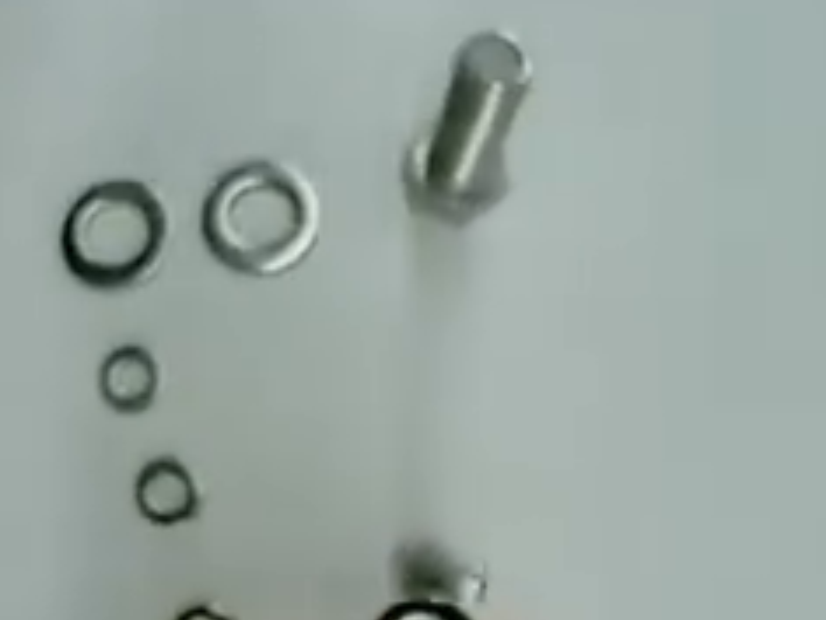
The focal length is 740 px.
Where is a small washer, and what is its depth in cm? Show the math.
Position in the image: (271, 257)
Endpoints: (204, 217), (316, 217)
Span in pixels = 316 - 204 = 112 px
Actual span: about 3.4 cm
Distance from the camera = focal length * actual span / span in pixels = 740 * 3.4 / 112 = 22.5 cm
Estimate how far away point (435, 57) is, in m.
0.24
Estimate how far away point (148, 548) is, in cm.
18.8
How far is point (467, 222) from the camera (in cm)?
22.5
